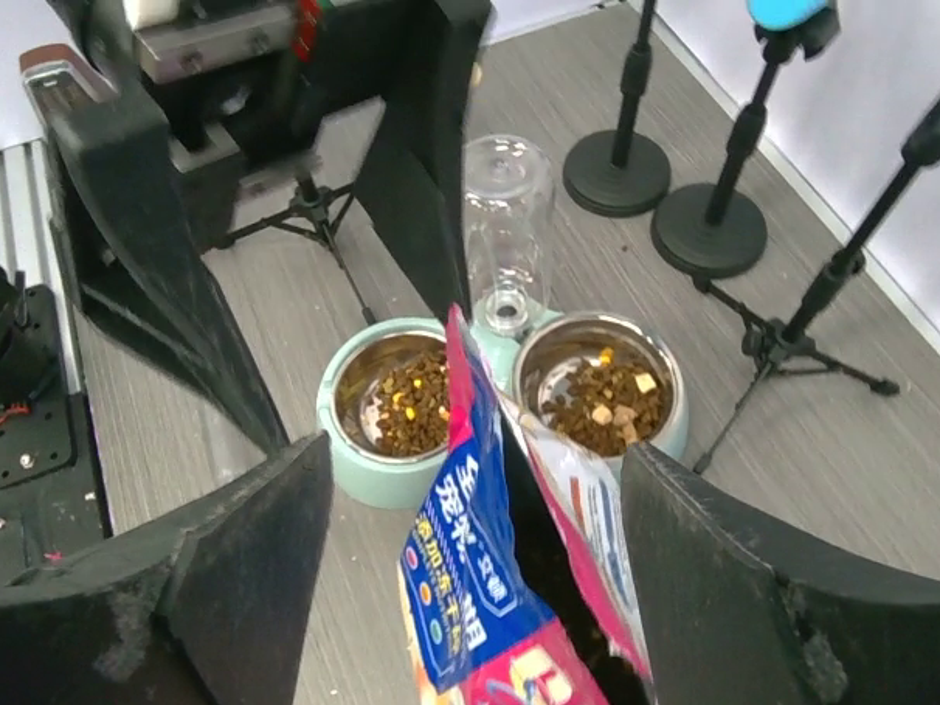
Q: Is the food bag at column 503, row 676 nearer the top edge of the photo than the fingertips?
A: no
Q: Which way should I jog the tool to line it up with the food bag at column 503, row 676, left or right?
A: right
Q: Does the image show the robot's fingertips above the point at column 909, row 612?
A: yes
